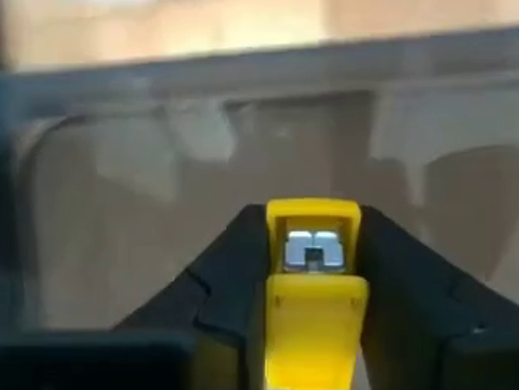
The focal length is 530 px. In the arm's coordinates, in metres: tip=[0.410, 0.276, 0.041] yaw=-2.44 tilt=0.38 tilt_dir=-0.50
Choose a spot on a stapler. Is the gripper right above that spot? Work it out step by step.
Stapler: at (312, 303)
Where the gripper would land: (305, 229)
Offset right in the picture ≈ 0.003 m
Offset up in the picture ≈ -0.006 m
Picture right, in the arm's axes = (cos(yaw), sin(yaw)) = (cos(-2.44), sin(-2.44)) = (-0.764, -0.645)
Picture up, in the arm's axes = (-sin(yaw), cos(yaw)) = (0.645, -0.764)
Move = offset right × picture right + offset up × picture up = 0.003 × (-0.764, -0.645) + (-0.006) × (0.645, -0.764) = (-0.006, 0.003) m
Target = tip + move = (0.410, 0.276) + (-0.006, 0.003) = (0.404, 0.279) m
Length of the move = √((-0.006)² + 0.003²) = 0.007 m
Lined up (within 0.02 m)? 0.007 < 0.02, so yes
